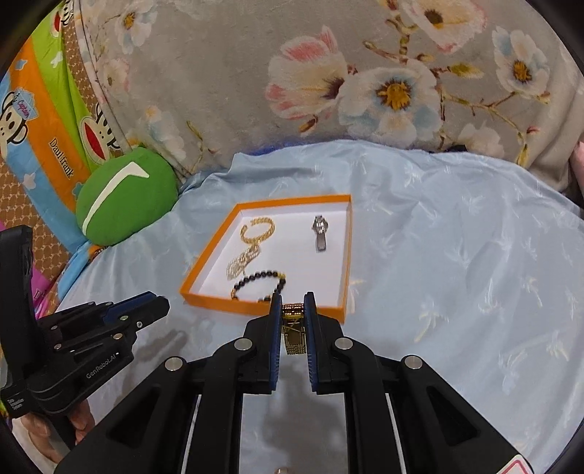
(1) camera distance: the spot at 444,124 less than the spot at 285,285? True or false?
Solution: False
(2) Find the depth of the spot at 162,248. Report lengths in centimeters. Roughly is fine. Write numbers in words.
Solution: Forty-one centimetres
(3) how about the spot at 450,179, is it farther than 20 centimetres from the camera
True or false?
Solution: True
(4) Tell me the distance between the camera and the spot at 446,86. Report lengths in centimeters. Roughly is fine. Write numbers in words.
Solution: Twenty-seven centimetres
(5) Give me the range from the camera to the spot at 387,85. Report lengths in centimeters. Roughly is fine. Write numbers in words.
Solution: Thirty-two centimetres
